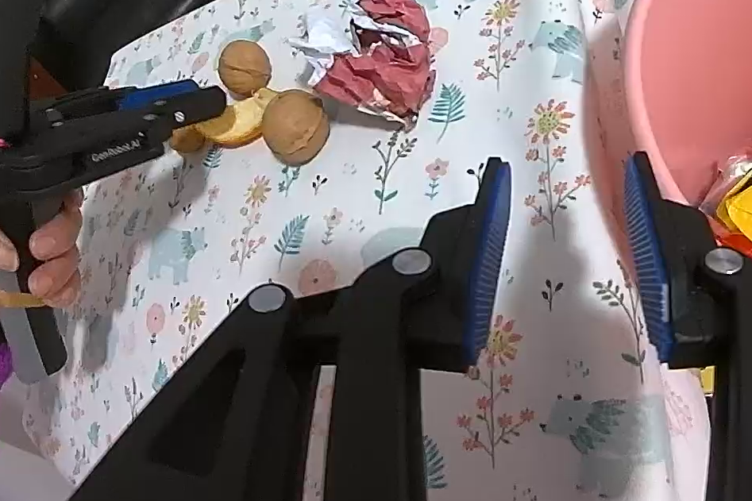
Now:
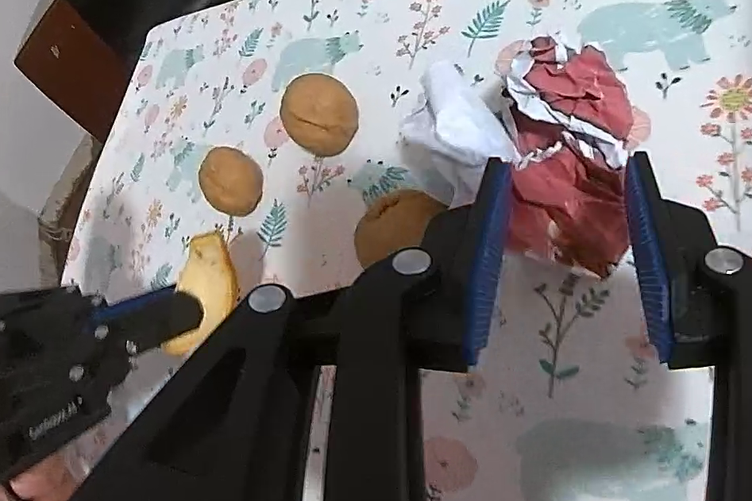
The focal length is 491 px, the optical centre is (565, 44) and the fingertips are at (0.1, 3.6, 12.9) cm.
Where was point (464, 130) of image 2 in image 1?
[324, 40]
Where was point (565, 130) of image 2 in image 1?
[382, 32]
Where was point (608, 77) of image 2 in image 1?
[411, 2]
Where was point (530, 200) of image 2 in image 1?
[359, 72]
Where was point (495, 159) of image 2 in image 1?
[340, 53]
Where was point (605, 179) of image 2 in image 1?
[404, 55]
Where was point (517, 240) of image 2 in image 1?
[354, 100]
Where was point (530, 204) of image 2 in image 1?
[360, 75]
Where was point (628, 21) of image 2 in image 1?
out of view
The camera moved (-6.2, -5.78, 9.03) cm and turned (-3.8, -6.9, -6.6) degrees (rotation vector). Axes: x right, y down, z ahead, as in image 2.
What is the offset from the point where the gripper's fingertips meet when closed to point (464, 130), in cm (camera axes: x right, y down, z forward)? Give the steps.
Same point in image 1: (324, 40)
Lens distortion: significant, but it mostly cancels in the depth
Corrected for the turn = (324, 40) rotated by (3.8, 6.9, 6.6) degrees = (396, -15)
Shift in y = -15 − 130 = -145 px
Pixels from centre = -15 − 44 = -59 px
Depth = (focal length × move down − pixels from centre × move ahead) / shift = (491 × (-5.78) − (-59) × 9.03) / (-145) = (-2837.98 − (-532.77)) / (-145) = -2305.21 / (-145) = 15.9 cm
Right of the camera ≈ -3.4 cm
Down from the camera ≈ 2.9 cm
Offset = (right, down, depth) − fingertips = (-3.4, 2.9, 15.9) − (0.1, 3.6, 12.9) = (-3.5, -0.7, 3.0) cm
Is that point where the fingertips would close? no
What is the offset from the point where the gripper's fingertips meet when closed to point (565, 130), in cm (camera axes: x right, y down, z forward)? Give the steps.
Same point in image 1: (382, 32)
Lens distortion: small
Corrected for the turn = (382, 32) rotated by (3.8, 6.9, 6.6) degrees = (450, -17)
Shift in y = -17 − 130 = -147 px
Pixels from centre = -17 − 44 = -61 px
Depth = (focal length × move down − pixels from centre × move ahead) / shift = (491 × (-5.78) − (-61) × 9.03) / (-147) = (-2837.98 − (-550.83)) / (-147) = -2287.15 / (-147) = 15.6 cm
Right of the camera = (x − centre x) × depth / focal length = (565 − 565) × 15.6 / 491 = 0.0 cm
Down from the camera = (y − centre y) × depth / focal length = (130 − 44) × 15.6 / 491 = 2.7 cm
Offset = (right, down, depth) − fingertips = (0.0, 2.7, 15.6) − (0.1, 3.6, 12.9) = (-0.1, -0.9, 2.7) cm
Is that point where the fingertips would close? no
